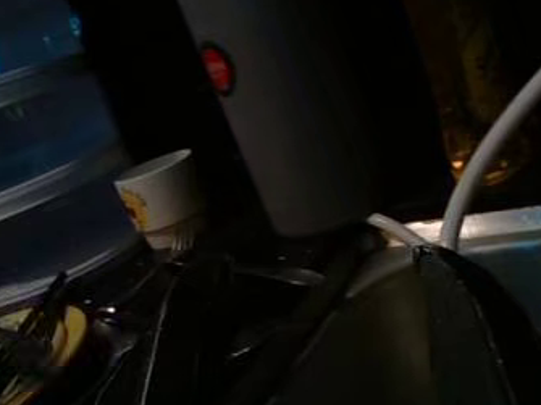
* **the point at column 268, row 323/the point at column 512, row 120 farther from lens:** point at column 268, row 323
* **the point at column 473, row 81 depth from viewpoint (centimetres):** 46.9
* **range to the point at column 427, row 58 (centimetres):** 47.6
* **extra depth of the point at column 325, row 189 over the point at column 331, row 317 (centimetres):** 6.8
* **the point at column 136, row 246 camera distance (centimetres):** 66.2
